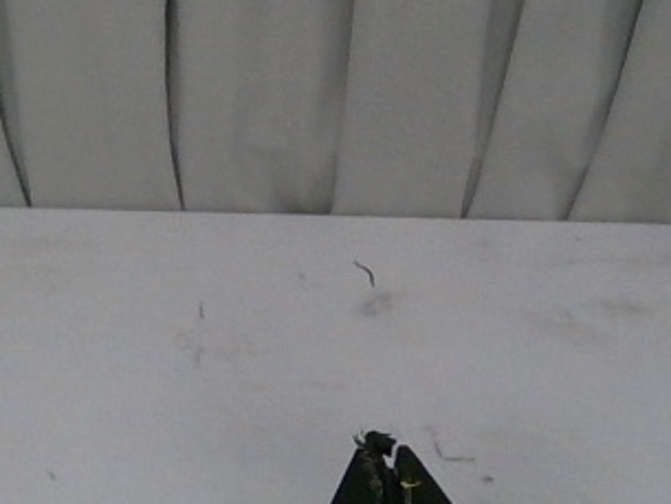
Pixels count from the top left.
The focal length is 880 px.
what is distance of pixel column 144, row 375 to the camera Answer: about 0.526 m
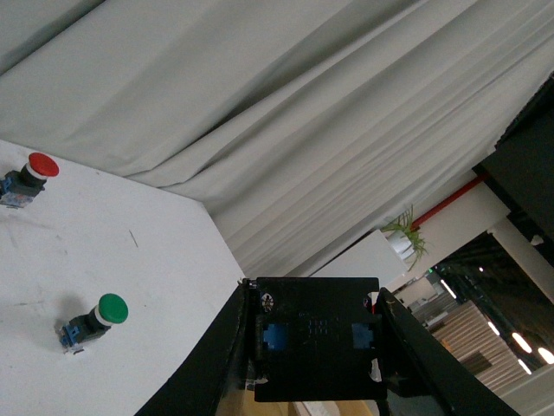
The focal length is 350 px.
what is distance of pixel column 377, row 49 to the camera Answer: about 0.734 m
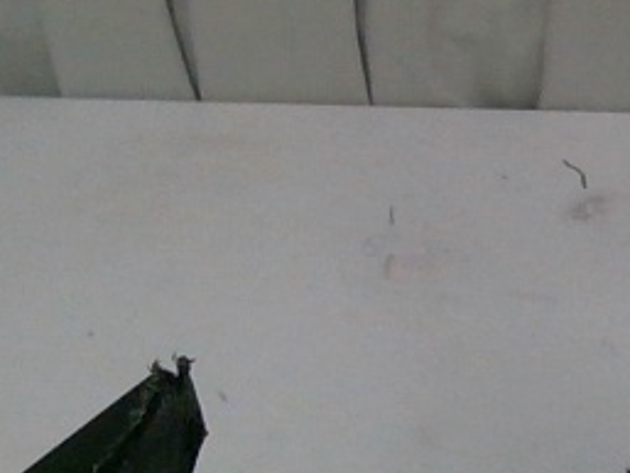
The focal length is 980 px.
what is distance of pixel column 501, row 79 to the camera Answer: about 0.669 m
